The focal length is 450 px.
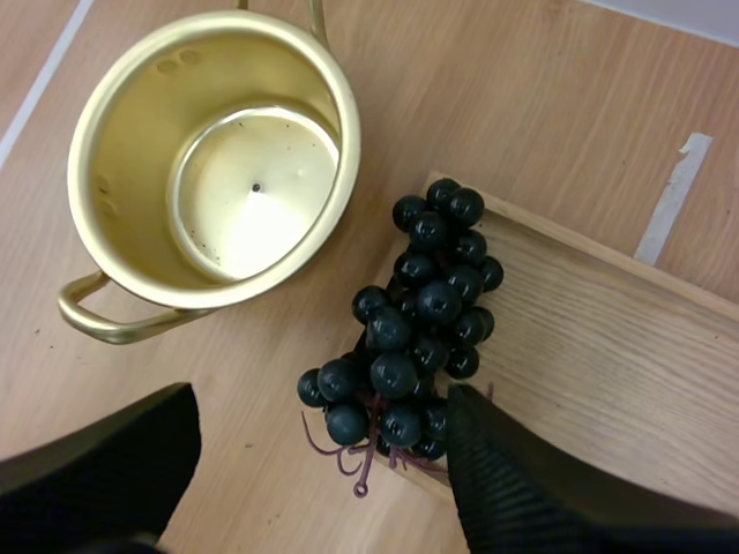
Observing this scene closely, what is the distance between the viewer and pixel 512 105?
28.3 cm

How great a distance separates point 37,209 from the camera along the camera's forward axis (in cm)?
33.0

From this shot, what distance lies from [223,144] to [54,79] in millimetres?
160

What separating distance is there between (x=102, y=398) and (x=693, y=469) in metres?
0.358

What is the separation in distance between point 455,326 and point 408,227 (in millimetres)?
57

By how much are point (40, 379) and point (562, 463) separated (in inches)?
14.03

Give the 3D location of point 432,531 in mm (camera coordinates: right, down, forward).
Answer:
(34, 142, 252)

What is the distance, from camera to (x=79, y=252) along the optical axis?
1.047 feet

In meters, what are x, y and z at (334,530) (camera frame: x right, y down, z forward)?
(-0.022, 0.147, 0.263)

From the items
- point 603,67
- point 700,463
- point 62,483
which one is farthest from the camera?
point 603,67

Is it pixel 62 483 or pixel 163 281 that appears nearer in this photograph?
pixel 62 483

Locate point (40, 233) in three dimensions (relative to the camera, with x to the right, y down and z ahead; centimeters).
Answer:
(-24.4, -3.5, 32.7)

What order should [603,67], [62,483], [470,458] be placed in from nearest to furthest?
[62,483] → [470,458] → [603,67]

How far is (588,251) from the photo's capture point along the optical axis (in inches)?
9.43

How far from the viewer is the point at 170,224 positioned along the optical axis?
303 mm

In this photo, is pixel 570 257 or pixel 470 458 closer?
pixel 470 458

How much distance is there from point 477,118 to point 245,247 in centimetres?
17.4

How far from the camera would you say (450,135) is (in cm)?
28.7

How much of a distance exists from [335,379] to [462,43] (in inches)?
9.18

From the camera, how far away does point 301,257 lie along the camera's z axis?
0.215m

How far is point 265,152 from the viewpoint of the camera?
0.306m

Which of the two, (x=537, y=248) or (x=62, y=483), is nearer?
(x=62, y=483)

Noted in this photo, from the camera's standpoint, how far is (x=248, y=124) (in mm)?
309
